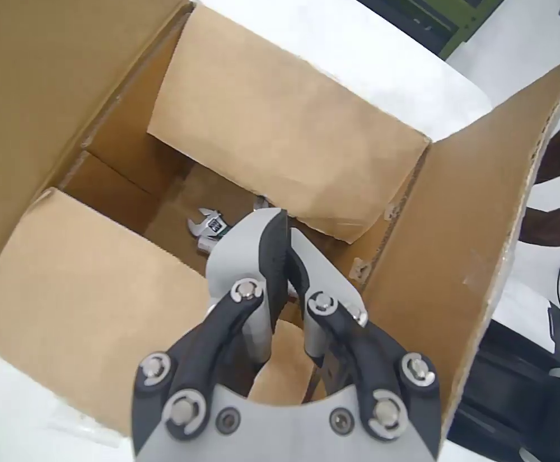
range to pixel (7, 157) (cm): 16
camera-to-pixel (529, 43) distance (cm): 120
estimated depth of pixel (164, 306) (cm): 18
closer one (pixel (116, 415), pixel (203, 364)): pixel (203, 364)
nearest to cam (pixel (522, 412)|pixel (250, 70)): pixel (250, 70)
